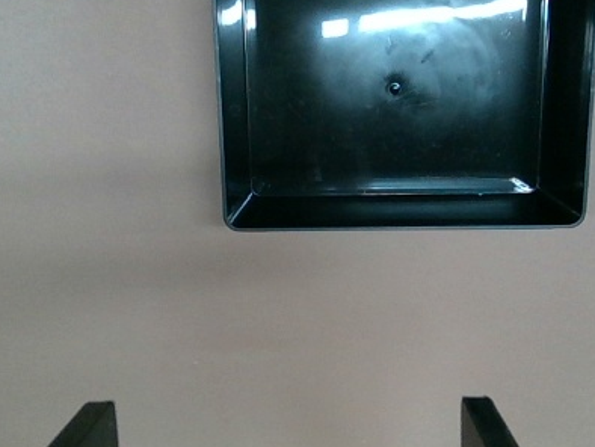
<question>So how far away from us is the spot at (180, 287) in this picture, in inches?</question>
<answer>25.9in or so.</answer>
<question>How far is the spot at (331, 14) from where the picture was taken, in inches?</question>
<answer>That's 22.6in.</answer>
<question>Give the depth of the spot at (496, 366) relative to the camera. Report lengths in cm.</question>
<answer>Maybe 65.1cm.</answer>
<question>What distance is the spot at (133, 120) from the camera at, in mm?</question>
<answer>Its depth is about 616mm.</answer>
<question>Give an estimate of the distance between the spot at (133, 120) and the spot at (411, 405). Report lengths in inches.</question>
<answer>I get 17.4in.</answer>
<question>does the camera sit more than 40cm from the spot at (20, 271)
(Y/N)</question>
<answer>Y.</answer>
